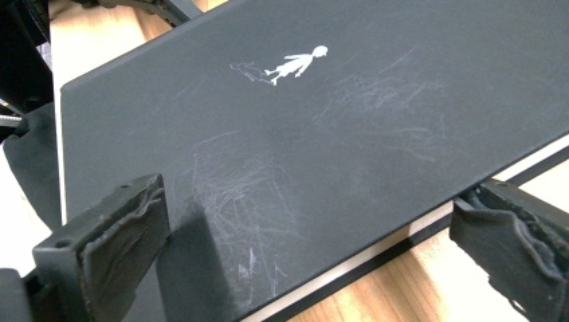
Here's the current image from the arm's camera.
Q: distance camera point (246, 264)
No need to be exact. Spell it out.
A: four inches
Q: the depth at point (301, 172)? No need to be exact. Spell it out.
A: four inches
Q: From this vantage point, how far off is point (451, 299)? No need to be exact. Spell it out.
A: four inches
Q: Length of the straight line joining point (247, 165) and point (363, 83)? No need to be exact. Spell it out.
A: two inches
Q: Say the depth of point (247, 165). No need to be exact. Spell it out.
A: four inches
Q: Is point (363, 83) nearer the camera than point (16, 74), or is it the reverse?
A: point (363, 83)
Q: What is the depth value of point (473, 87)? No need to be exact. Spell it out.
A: four inches
